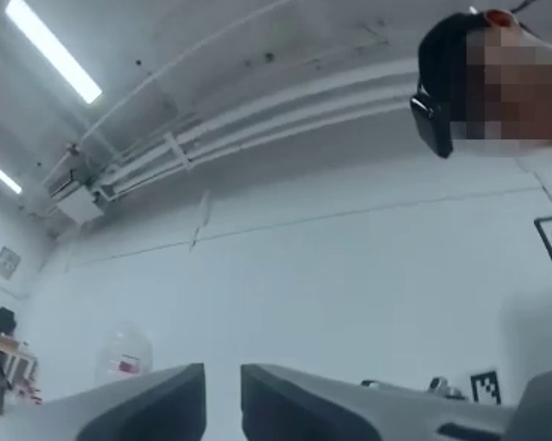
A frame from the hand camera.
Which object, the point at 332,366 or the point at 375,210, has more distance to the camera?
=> the point at 375,210
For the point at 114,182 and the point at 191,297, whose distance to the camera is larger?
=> the point at 114,182
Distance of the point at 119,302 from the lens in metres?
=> around 1.6 m
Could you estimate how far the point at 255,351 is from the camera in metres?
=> around 1.0 m
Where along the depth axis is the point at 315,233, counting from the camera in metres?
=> around 1.4 m
